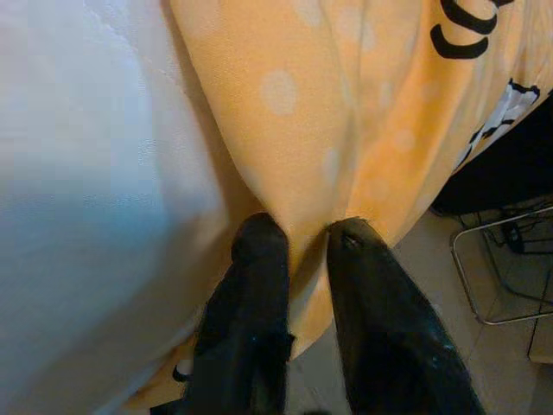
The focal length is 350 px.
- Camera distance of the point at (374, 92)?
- approx. 11.1 cm
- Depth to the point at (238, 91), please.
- approx. 7.8 cm
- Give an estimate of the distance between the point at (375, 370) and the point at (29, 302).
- approx. 7.2 cm
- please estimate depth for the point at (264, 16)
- approx. 7.4 cm
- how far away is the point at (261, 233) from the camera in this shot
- approx. 8.0 cm
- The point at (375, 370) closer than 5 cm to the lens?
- no
